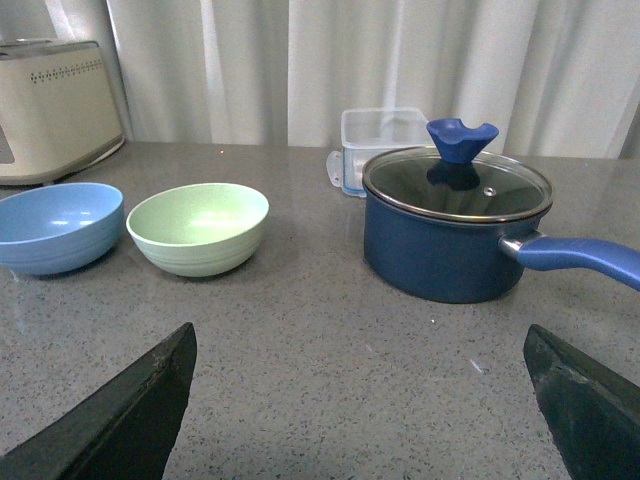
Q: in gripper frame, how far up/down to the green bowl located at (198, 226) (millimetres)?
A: down by 134 millimeters
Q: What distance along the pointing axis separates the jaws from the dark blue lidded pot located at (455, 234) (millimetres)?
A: 196 millimeters
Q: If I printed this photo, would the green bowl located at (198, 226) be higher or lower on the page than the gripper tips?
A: higher
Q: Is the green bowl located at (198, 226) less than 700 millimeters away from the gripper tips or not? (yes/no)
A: yes
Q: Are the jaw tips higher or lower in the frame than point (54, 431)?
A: higher
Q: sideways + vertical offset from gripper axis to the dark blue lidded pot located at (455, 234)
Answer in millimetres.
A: right by 96 millimeters; down by 78 millimeters
